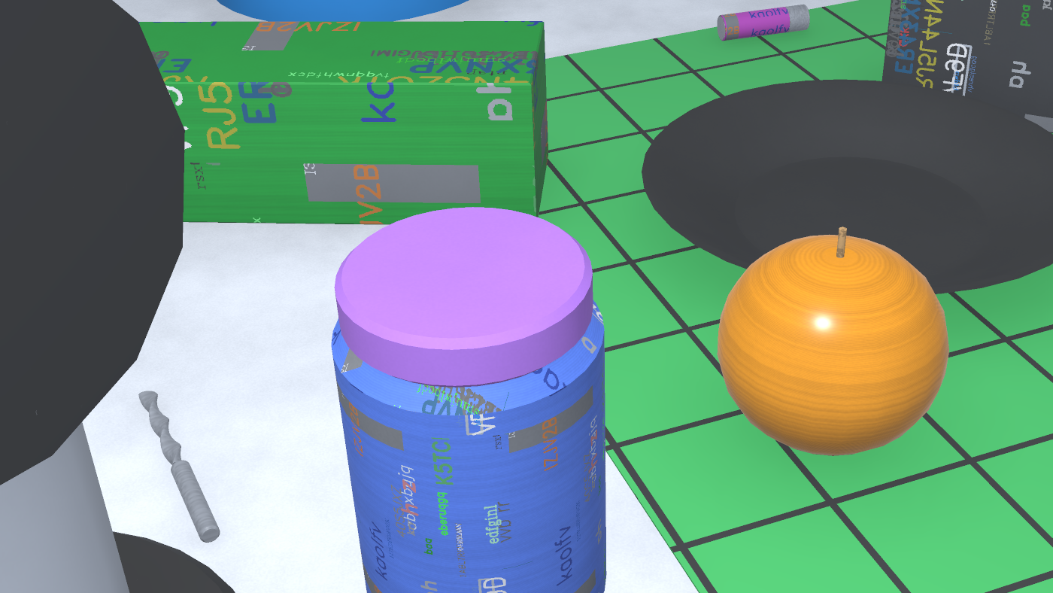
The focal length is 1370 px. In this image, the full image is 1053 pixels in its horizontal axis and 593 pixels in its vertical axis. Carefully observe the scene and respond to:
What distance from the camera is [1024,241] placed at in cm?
55.8

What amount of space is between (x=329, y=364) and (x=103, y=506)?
7.87 inches

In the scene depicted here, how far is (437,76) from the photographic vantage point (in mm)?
576

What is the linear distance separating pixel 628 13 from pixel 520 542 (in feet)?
1.647

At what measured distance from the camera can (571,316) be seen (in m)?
0.345

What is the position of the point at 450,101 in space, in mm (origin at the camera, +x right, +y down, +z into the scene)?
(-32, -81, 574)

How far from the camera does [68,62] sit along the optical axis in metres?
0.236

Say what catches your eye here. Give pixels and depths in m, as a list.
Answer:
- box (356, 117): 0.583 m
- plate (861, 177): 0.623 m

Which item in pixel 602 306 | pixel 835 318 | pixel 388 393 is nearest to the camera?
pixel 388 393

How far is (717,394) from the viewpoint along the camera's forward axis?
1.642 feet

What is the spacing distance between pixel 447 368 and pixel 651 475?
14.9 centimetres

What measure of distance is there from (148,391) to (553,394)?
0.219 m

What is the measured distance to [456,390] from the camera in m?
0.342

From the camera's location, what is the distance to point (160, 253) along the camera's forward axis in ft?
0.873

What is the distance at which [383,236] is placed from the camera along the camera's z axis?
375 mm

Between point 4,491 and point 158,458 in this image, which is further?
point 158,458

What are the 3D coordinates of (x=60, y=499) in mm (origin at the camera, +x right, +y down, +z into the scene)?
(-101, 44, 298)

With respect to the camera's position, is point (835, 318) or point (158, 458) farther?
point (158, 458)
